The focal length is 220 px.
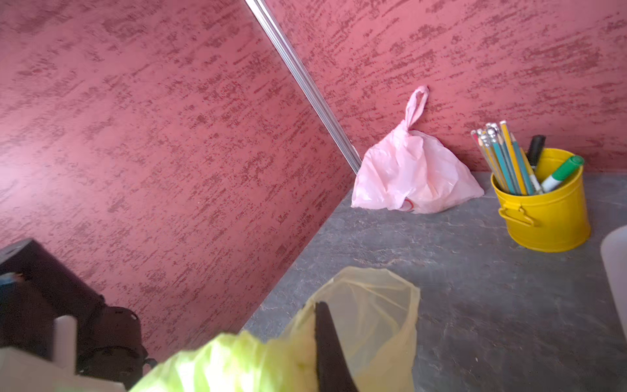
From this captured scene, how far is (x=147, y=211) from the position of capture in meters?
0.555

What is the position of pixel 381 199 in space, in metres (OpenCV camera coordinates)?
(0.151, 0.014, 0.463)

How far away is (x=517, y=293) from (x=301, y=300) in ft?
1.414

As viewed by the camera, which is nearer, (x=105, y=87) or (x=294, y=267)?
(x=105, y=87)

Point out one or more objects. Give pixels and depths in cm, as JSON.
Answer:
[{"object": "tied pink bag", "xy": [410, 176], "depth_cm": 44.5}, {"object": "yellow pencil cup", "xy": [546, 210], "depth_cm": 29.6}]

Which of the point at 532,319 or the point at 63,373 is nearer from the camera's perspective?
the point at 63,373

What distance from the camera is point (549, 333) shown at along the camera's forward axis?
0.914 ft

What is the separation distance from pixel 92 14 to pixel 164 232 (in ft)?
1.573

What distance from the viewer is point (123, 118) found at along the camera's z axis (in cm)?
51.8

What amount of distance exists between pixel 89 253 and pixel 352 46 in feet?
2.520

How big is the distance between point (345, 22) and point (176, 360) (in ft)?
2.000

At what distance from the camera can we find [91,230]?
1.662ft

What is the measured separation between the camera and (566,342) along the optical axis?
0.266 meters

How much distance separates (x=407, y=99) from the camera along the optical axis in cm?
53.6

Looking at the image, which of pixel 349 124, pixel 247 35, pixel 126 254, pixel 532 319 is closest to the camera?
pixel 532 319

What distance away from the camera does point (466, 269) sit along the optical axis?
1.275ft

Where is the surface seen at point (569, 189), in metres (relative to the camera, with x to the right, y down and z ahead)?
(0.329, -0.003, 0.278)

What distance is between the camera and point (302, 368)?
2.51 inches
